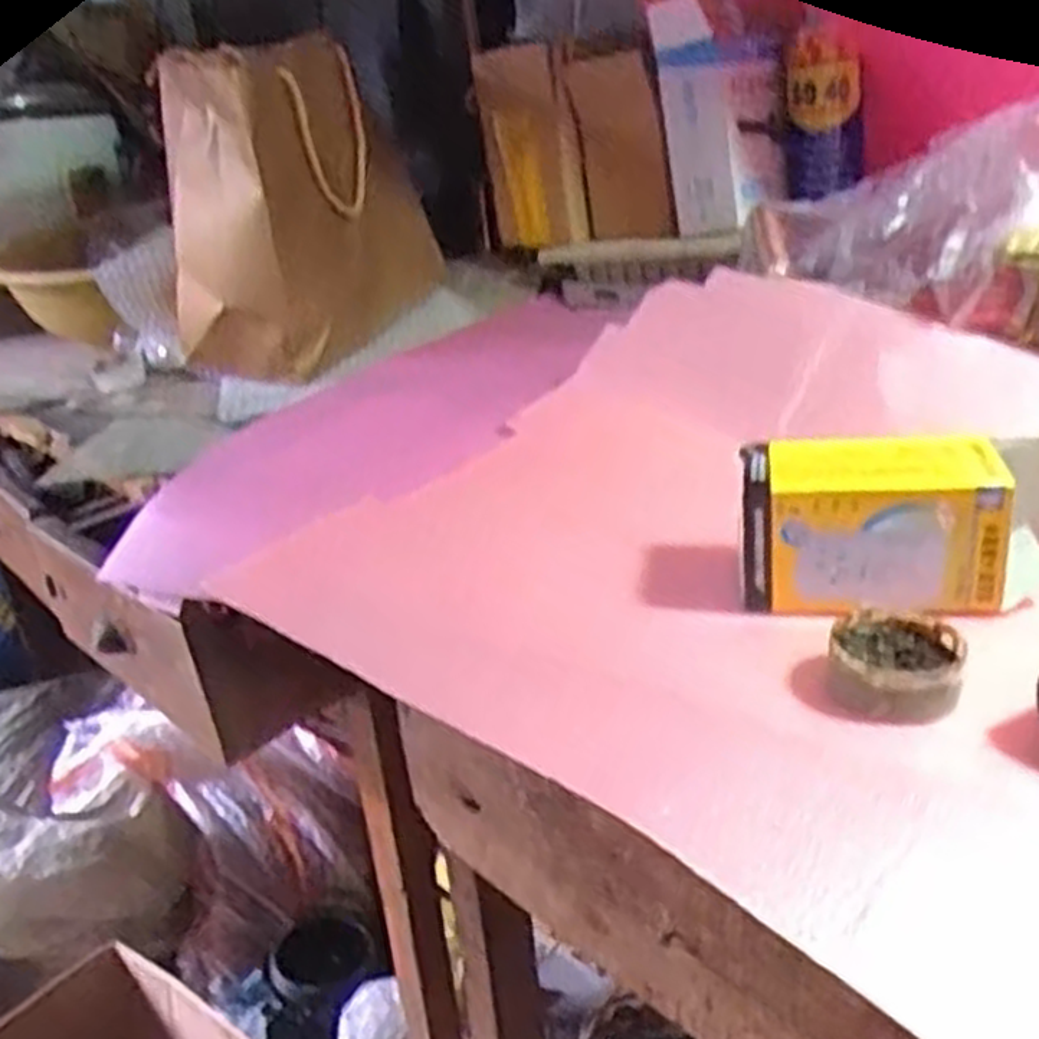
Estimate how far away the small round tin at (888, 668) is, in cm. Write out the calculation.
Edges: (826, 667), (964, 667)
Real size ~ 5.8 cm
Size in the image = 964 - 826 = 138 px
Focal length ~ 1060 px
Distance from the camera = focal length * real size / size in the image = 1060 * 5.8 / 138 = 44.6 cm
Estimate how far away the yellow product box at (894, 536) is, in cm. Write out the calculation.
Edges: (742, 525), (1012, 525)
Real size ~ 13.1 cm
Size in the image = 1012 - 742 = 270 px
Distance from the camera = focal length * real size / size in the image = 1060 * 13.1 / 270 = 51.4 cm
